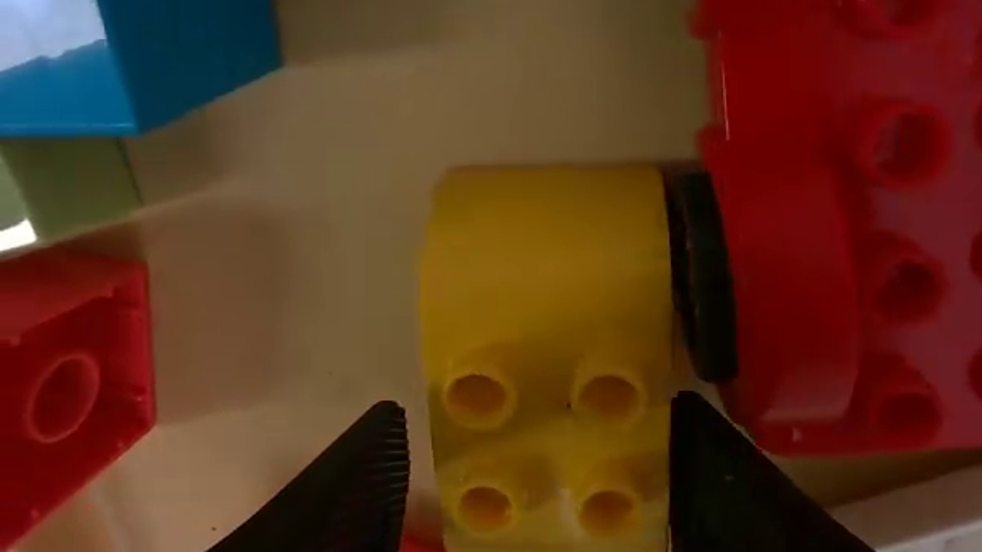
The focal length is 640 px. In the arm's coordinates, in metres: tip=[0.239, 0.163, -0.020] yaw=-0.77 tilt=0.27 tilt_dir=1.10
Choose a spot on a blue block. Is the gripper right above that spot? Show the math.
Blue block: at (186, 26)
Where the gripper would land: (538, 432)
Error right in the picture ≈ -0.040 m
Error up in the picture ≈ 0.059 m
Picture right, in the arm's axes = (cos(yaw), sin(yaw)) = (cos(-0.77), sin(-0.77)) = (0.718, -0.696)
Picture up, in the arm's axes = (-sin(yaw), cos(yaw)) = (0.696, 0.718)
Move = error right * picture right + error up * picture up = -0.040 * (0.718, -0.696) + 0.059 * (0.696, 0.718) = (0.012, 0.070) m
New position = tip + move = (0.239, 0.163) + (0.012, 0.070) = (0.251, 0.233) m
Length of the move = sqrt(0.012^2 + 0.070^2) = 0.071 m
Lined up (within 0.02 m)? 0.071 >= 0.02, so no
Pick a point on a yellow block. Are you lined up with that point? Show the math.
Yellow block: at (544, 295)
Where the gripper would land: (538, 432)
Error right in the picture ≈ 0.003 m
Error up in the picture ≈ 0.026 m
Picture right, in the arm's axes = (cos(yaw), sin(yaw)) = (cos(-0.77), sin(-0.77)) = (0.718, -0.696)
Picture up, in the arm's axes = (-sin(yaw), cos(yaw)) = (0.696, 0.718)
Move = error right * picture right + error up * picture up = 0.003 * (0.718, -0.696) + 0.026 * (0.696, 0.718) = (0.020, 0.017) m
New position = tip + move = (0.239, 0.163) + (0.020, 0.017) = (0.259, 0.180) m
Length of the move = sqrt(0.020^2 + 0.017^2) = 0.026 m
Lined up (within 0.02 m)? 0.026 >= 0.02, so no
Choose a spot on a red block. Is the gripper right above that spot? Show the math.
Red block: at (64, 393)
Where the gripper would land: (538, 432)
Error right in the picture ≈ -0.074 m
Error up in the picture ≈ 0.005 m
Picture right, in the arm's axes = (cos(yaw), sin(yaw)) = (cos(-0.77), sin(-0.77)) = (0.718, -0.696)
Picture up, in the arm's axes = (-sin(yaw), cos(yaw)) = (0.696, 0.718)
Move = error right * picture right + error up * picture up = -0.074 * (0.718, -0.696) + 0.005 * (0.696, 0.718) = (-0.050, 0.055) m
New position = tip + move = (0.239, 0.163) + (-0.050, 0.055) = (0.189, 0.218) m
Length of the move = sqrt((-0.050)^2 + 0.055^2) = 0.074 m
Lined up (within 0.02 m)? 0.074 >= 0.02, so no
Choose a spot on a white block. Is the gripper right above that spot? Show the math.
White block: at (977, 546)
Where the gripper would land: (538, 432)
Error right in the picture ≈ 0.063 m
Error up in the picture ≈ -0.014 m
Picture right, in the arm's axes = (cos(yaw), sin(yaw)) = (cos(-0.77), sin(-0.77)) = (0.718, -0.696)
Picture up, in the arm's axes = (-sin(yaw), cos(yaw)) = (0.696, 0.718)
Move = error right * picture right + error up * picture up = 0.063 * (0.718, -0.696) + (-0.014) * (0.696, 0.718) = (0.035, -0.054) m
New position = tip + move = (0.239, 0.163) + (0.035, -0.054) = (0.274, 0.109) m
Length of the move = sqrt(0.035^2 + (-0.054)^2) = 0.064 m
Lined up (within 0.02 m)? 0.064 >= 0.02, so no
